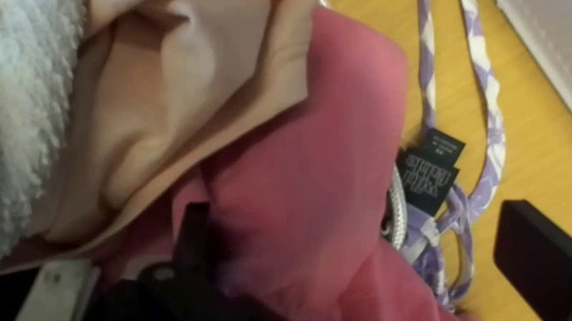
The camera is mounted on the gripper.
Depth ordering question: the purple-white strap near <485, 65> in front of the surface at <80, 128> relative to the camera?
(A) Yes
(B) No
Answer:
B
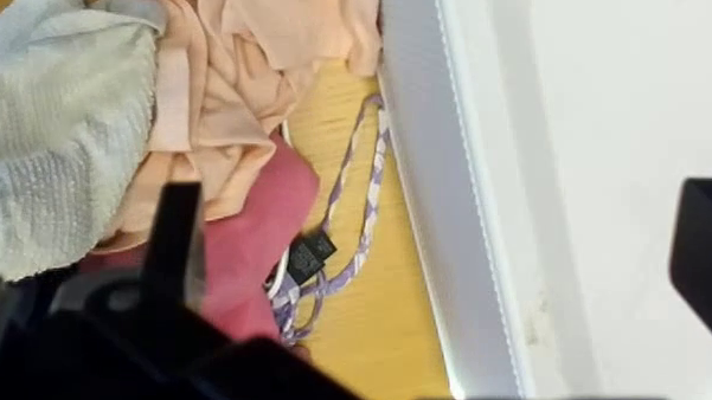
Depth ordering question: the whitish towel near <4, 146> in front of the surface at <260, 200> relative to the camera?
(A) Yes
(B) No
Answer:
A
